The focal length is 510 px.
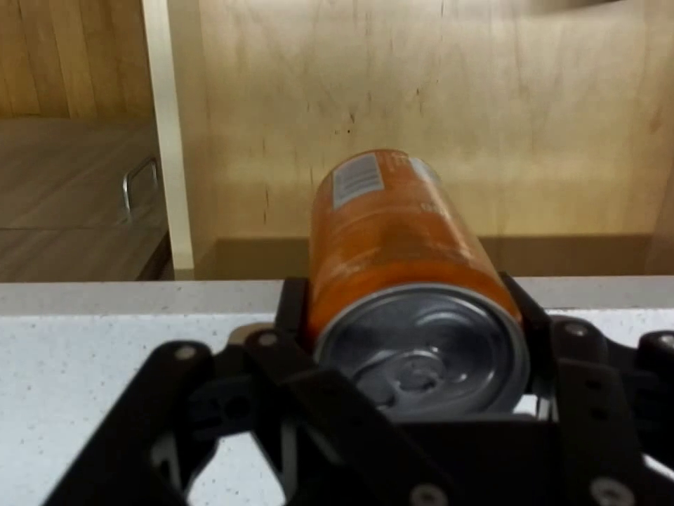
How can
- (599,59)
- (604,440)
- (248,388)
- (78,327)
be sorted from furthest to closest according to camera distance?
1. (599,59)
2. (78,327)
3. (248,388)
4. (604,440)

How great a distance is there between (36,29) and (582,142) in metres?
1.035

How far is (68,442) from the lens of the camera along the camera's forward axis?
0.910 ft

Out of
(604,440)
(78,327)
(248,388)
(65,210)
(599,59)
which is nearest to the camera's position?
(604,440)

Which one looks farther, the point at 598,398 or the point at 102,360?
the point at 102,360

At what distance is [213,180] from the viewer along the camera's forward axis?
0.370 metres

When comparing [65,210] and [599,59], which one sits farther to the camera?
[65,210]

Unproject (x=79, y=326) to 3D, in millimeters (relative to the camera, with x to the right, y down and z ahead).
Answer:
(-127, 36, 246)

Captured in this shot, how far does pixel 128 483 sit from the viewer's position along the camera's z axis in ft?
0.261

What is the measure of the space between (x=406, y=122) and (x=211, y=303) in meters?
0.197

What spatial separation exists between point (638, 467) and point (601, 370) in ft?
0.101

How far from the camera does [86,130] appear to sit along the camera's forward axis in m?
0.811

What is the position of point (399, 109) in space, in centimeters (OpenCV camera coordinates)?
(4.3, -10.1, 36.5)

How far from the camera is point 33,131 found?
2.626ft

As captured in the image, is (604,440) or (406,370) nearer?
(604,440)

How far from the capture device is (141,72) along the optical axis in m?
1.020

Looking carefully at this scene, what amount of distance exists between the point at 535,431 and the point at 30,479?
301mm

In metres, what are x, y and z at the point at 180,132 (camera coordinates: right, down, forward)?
(-0.088, -0.068, 0.284)

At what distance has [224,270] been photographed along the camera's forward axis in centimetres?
38.6

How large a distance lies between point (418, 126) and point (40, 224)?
1.087ft

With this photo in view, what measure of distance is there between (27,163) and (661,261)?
0.676 m

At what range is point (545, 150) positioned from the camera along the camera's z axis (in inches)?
15.04

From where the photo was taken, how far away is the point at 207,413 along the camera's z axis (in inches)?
4.43
